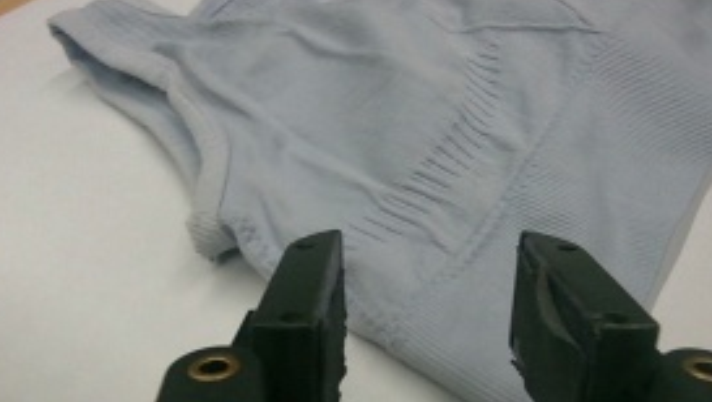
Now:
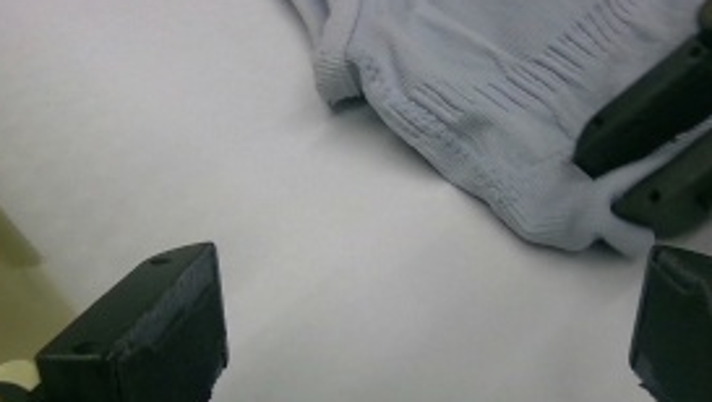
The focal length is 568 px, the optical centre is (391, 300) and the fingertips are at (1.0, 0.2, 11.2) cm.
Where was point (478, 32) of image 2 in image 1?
[348, 163]
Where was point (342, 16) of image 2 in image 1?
[213, 174]
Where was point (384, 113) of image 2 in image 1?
[264, 271]
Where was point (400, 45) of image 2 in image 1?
[272, 198]
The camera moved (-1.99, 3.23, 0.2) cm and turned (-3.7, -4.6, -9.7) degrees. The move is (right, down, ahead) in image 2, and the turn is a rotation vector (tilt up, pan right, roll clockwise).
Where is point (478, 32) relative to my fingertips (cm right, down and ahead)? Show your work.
In image 1: (348, 163)
Lens distortion: small
With the camera's turn undone = (348, 163) rotated by (3.7, 4.6, 9.7) degrees = (420, 122)
Disparity in y = 122 - 32 = 90 px
Pixels from centre = 122 - 300 = -178 px
Depth = (focal length · move down - pixels from centre · move ahead) / disparity = (568 · 3.23 - (-178) · 0.2) / 90 = (1834.64 - (-35.6)) / 90 = 1870.24 / 90 = 20.8 cm
Right of the camera = (x - centre x) · depth / focal length = (478 - 391) · 20.8 / 568 = 3.2 cm
Down from the camera = (y - centre y) · depth / focal length = (32 - 300) · 20.8 / 568 = -9.8 cm
Offset = (right, down, depth) - fingertips = (3.2, -9.8, 20.8) - (1.0, 0.2, 11.2) = (2.2, -10.0, 9.6) cm
Would the fingertips close on that exact spot? no
